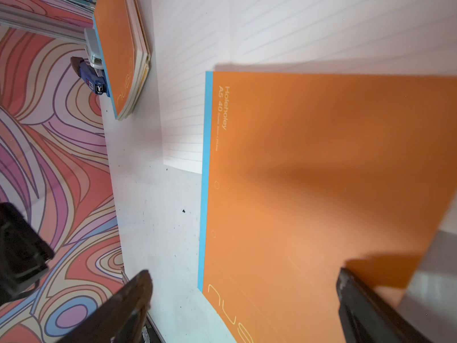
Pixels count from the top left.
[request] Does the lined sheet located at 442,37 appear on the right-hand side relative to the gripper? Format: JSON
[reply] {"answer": true}
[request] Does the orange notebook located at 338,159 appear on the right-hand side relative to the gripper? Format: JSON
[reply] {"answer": true}
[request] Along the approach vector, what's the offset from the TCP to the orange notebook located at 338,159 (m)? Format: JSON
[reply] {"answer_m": 0.026}
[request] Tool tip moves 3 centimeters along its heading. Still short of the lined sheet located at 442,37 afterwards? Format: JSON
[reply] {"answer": false}
